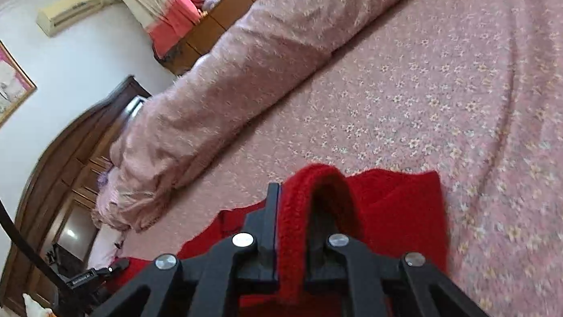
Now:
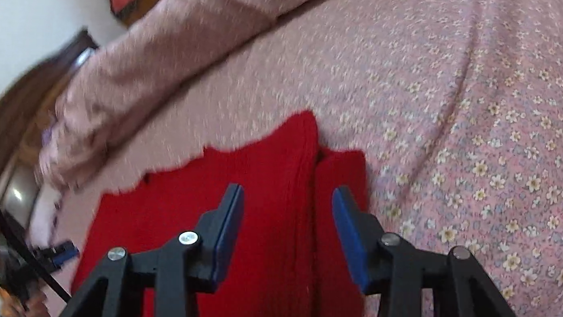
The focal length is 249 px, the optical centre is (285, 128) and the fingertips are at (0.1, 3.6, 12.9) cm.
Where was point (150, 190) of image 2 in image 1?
[225, 226]
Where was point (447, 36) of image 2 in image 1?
[490, 51]
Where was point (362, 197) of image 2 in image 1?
[442, 211]
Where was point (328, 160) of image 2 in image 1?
[406, 183]
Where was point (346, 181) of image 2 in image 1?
[427, 198]
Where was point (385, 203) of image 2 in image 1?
[460, 214]
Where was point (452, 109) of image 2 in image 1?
[506, 121]
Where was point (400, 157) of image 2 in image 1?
[468, 172]
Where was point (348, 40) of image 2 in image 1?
[404, 68]
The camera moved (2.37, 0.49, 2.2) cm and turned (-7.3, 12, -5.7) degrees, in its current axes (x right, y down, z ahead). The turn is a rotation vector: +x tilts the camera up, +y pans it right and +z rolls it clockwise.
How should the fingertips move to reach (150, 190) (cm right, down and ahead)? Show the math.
Same point in image 1: (225, 226)
Lens distortion: too large to triangulate
Estimated depth ≈ 30.9 cm
Right of the camera ≈ -19.2 cm
Down from the camera ≈ 8.9 cm
From the fingertips = (right, down, depth) - fingertips = (-19.2, 8.9, 30.9) - (0.1, 3.6, 12.9) = (-19.3, 5.3, 18.0) cm
If I closed now, would that point be between the fingertips? no
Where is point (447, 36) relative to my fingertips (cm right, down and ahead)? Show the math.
Same point in image 1: (490, 51)
Lens distortion: too large to triangulate
Estimated depth ≈ 20.0 cm
Right of the camera ≈ 16.5 cm
Down from the camera ≈ -9.3 cm
From the fingertips = (right, down, depth) - fingertips = (16.5, -9.3, 20.0) - (0.1, 3.6, 12.9) = (16.4, -12.9, 7.1) cm
If I closed now, would that point be between the fingertips? no
